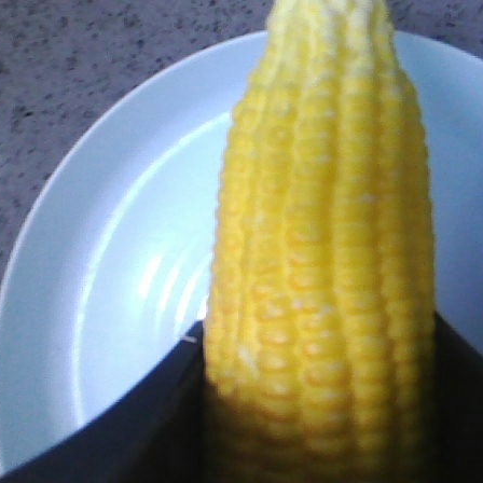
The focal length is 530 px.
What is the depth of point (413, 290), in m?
0.09
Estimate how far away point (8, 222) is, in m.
0.19
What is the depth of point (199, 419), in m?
0.08
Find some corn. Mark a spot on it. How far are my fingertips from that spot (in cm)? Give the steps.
Where the fingertips would meet: pixel (321, 357), depth ≈ 11.7 cm
Corn: pixel (319, 327), depth ≈ 8.1 cm
Forward = object depth - fingertip depth = 8.1 - 11.7 = -3.6 cm
Right of the fingertips ≈ -0.1 cm
Down from the fingertips ≈ -1.4 cm
Distance = sqrt(forward^2 + right^2 + down^2) = sqrt((-3.6)^2 + (-0.1)^2 + (-1.4)^2) = 3.9 cm
